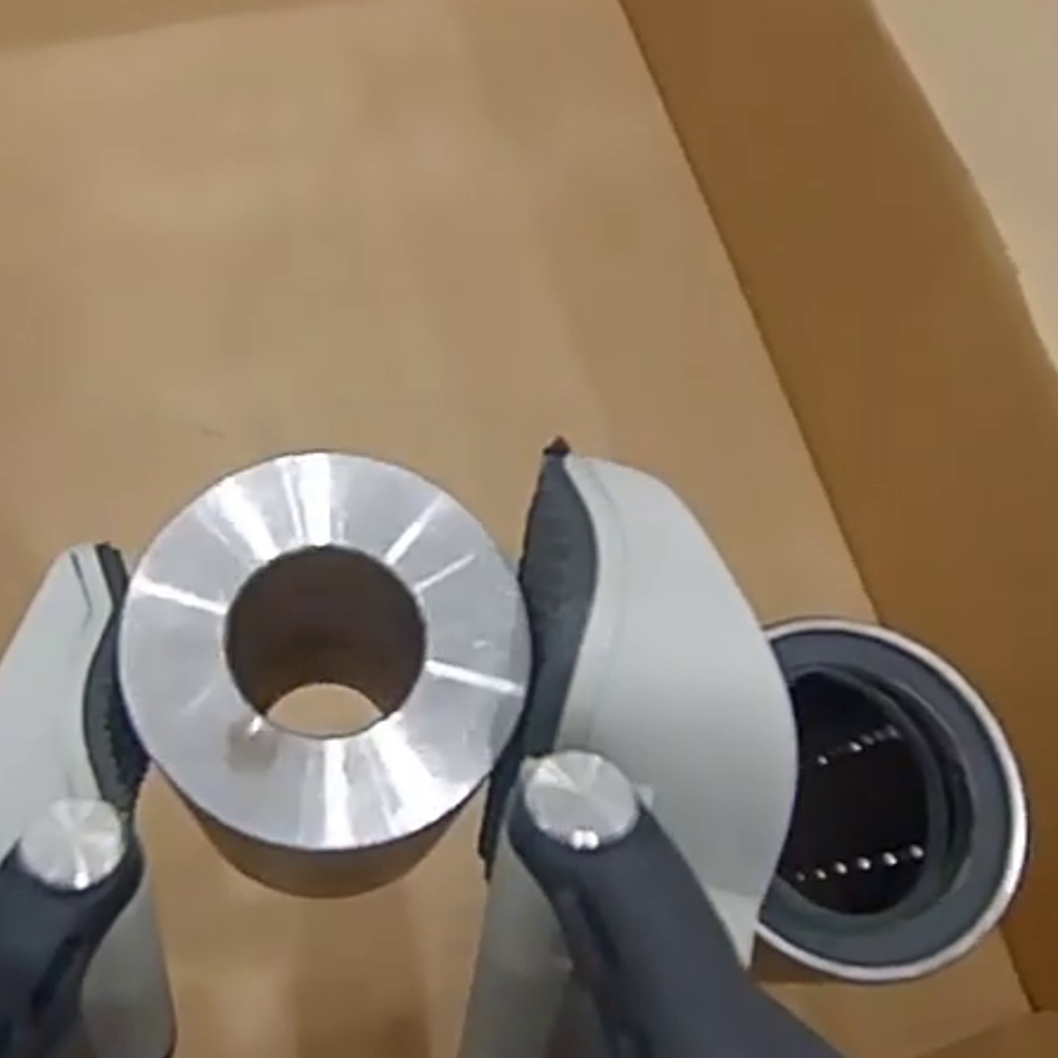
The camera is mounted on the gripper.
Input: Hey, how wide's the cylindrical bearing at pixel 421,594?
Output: 3.9 centimetres
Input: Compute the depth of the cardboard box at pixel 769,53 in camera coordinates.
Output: 24.2 centimetres
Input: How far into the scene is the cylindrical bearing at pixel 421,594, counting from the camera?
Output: 11.1 centimetres
